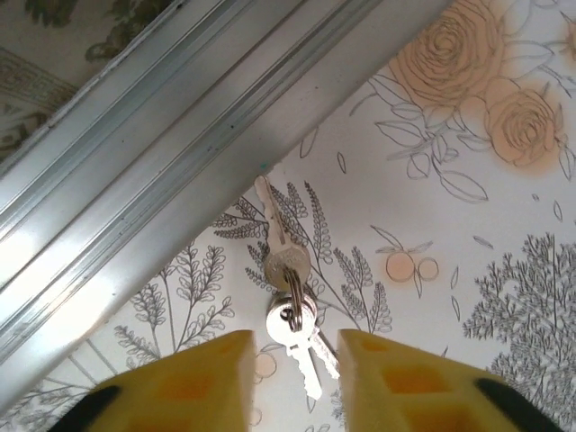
### Check whether the aluminium rail at pixel 135,179 sits less than 35 mm away from the jaw tips. Answer in JSON.
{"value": false}

